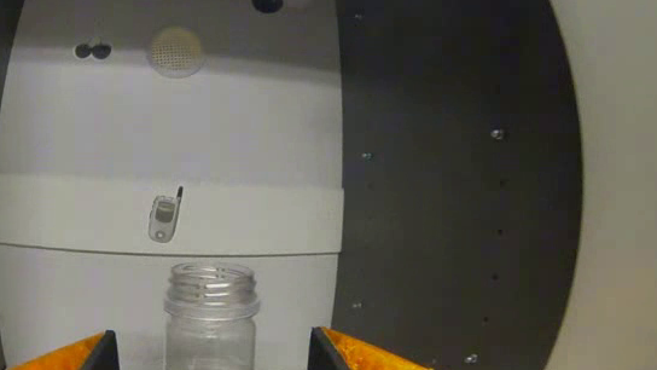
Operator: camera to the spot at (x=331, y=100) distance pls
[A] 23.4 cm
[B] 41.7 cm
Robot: B
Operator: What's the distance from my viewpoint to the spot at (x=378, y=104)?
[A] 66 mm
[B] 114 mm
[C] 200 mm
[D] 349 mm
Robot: D
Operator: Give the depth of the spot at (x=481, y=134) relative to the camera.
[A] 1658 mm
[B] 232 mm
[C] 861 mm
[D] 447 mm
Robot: B
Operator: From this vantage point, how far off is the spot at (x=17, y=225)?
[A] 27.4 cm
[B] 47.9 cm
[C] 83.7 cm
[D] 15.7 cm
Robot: A
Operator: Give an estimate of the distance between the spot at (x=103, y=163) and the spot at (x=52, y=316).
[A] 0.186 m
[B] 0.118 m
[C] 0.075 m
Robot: A
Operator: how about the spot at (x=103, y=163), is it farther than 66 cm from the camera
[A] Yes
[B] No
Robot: B
